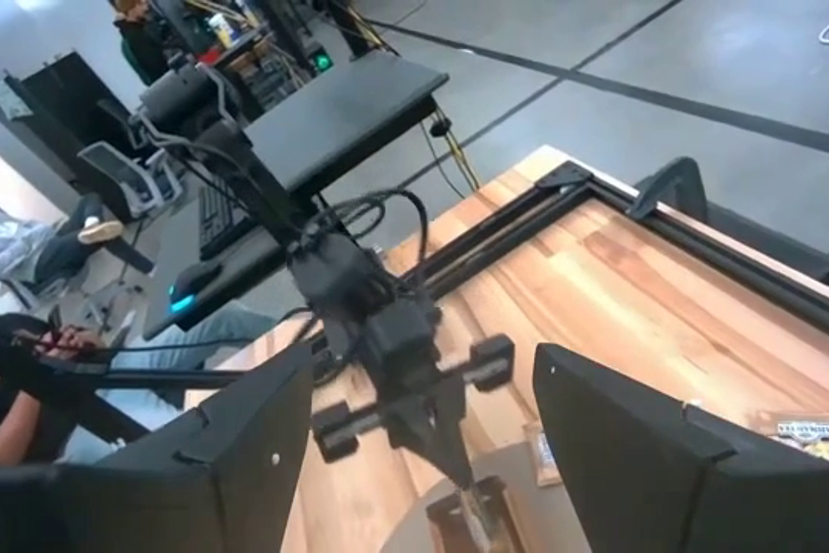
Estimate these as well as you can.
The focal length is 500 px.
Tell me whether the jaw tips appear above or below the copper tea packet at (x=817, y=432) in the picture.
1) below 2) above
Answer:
2) above
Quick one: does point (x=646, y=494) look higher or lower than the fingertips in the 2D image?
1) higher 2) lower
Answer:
2) lower
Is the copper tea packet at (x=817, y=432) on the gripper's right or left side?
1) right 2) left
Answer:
1) right
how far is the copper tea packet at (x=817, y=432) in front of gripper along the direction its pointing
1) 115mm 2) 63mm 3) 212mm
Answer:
3) 212mm
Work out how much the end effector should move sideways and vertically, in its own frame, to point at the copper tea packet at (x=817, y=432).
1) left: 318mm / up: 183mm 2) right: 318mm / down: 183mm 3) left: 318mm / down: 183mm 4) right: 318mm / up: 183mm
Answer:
2) right: 318mm / down: 183mm
